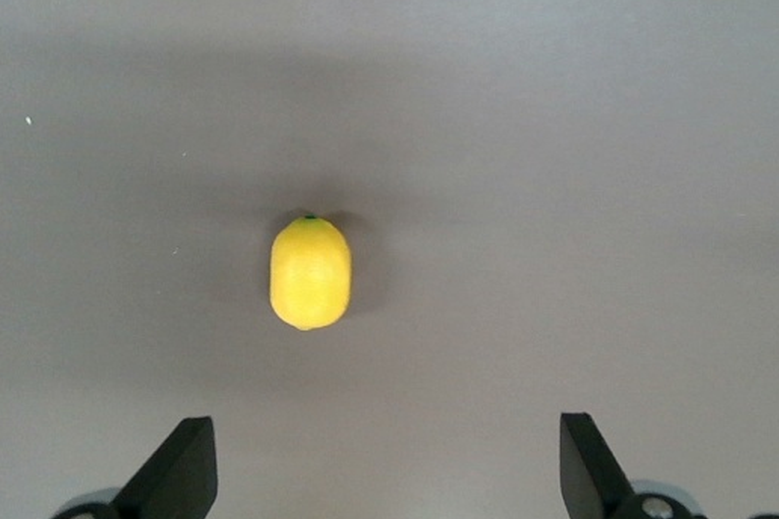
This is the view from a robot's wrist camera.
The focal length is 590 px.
jaw alignment to the lemon:
6.9 cm to the left / 0.3 cm up.
forward reach from the fingertips to the lemon:
25.0 cm.
